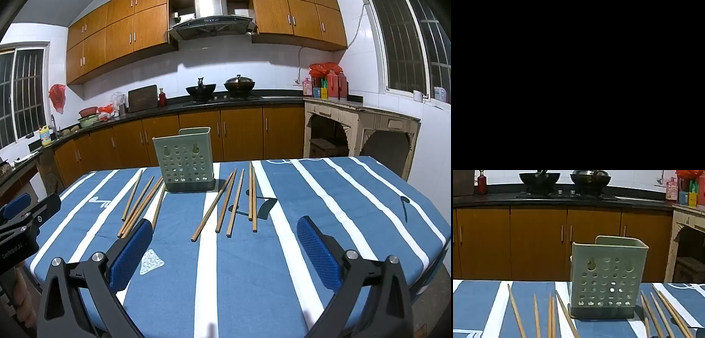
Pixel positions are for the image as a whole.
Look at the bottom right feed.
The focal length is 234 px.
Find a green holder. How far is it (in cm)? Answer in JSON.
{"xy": [607, 279], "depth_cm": 39.8}
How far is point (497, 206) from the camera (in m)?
1.475
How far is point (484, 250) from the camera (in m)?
1.584
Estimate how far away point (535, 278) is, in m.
1.679
